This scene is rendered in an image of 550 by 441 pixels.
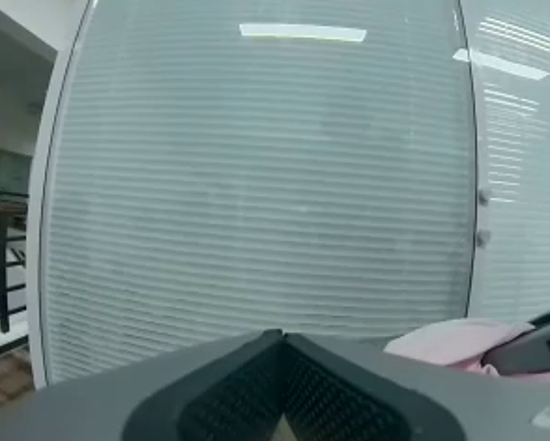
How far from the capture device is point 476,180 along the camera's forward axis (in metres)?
0.613

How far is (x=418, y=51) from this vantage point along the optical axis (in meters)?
0.617

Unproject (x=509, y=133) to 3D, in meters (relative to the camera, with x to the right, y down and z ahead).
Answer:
(0.640, -0.226, 0.610)

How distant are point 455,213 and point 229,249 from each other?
55.3cm

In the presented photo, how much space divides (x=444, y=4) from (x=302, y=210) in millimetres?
743

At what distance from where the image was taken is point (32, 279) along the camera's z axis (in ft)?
2.119

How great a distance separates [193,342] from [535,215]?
3.153ft

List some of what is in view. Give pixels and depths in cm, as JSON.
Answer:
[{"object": "blinds", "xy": [260, 135], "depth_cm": 63.6}]

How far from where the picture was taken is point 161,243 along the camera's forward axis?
0.650m

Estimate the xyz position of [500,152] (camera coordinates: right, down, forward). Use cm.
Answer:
(59.7, -17.1, 61.2)

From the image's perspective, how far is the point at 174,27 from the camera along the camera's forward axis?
64.1 centimetres

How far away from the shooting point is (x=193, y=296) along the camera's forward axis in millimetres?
649

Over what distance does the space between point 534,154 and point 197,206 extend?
920 mm

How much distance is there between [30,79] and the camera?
1785 mm

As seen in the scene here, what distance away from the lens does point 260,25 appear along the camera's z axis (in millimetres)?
632
